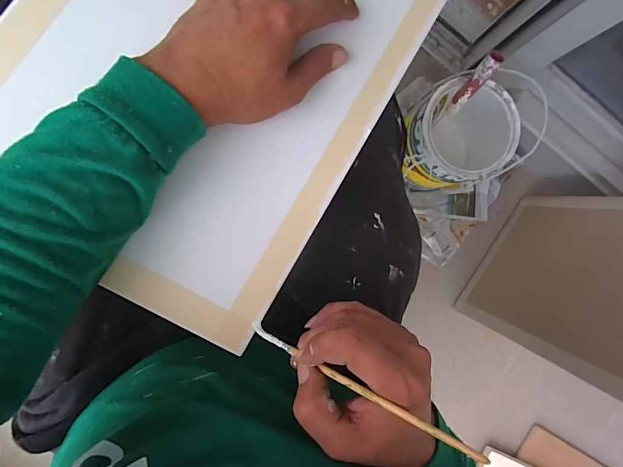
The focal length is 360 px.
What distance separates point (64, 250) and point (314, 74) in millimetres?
204

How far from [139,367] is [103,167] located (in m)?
0.200

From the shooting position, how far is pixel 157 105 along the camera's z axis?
21.9 centimetres

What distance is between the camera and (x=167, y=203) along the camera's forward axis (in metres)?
0.274

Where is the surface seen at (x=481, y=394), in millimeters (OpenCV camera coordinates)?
(389, 367, 815)

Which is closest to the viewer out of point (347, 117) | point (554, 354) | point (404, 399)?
point (404, 399)

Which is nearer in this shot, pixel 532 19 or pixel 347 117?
pixel 347 117

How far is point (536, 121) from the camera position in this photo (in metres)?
0.656

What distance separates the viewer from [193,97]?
0.759 feet

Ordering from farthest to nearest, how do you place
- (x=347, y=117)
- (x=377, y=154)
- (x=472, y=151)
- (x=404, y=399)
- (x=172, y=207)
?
(x=472, y=151) > (x=377, y=154) > (x=347, y=117) > (x=172, y=207) > (x=404, y=399)

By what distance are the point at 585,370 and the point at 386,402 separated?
41.8 cm

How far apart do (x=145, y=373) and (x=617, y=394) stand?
0.528 metres

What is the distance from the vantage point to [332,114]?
301 millimetres

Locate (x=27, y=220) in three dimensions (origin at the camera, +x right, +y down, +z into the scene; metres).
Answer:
(-0.148, -0.007, 0.197)

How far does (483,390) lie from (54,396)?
81.3 cm

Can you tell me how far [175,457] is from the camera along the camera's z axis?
0.236m

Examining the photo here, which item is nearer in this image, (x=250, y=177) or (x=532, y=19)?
(x=250, y=177)

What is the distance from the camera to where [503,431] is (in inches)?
32.41

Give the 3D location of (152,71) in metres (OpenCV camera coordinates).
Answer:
(-0.095, -0.098, 0.224)

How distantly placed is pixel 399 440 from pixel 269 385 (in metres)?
0.107

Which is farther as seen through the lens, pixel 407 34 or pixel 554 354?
pixel 554 354

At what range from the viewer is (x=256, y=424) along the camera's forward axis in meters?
0.262

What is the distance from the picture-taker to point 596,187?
703mm
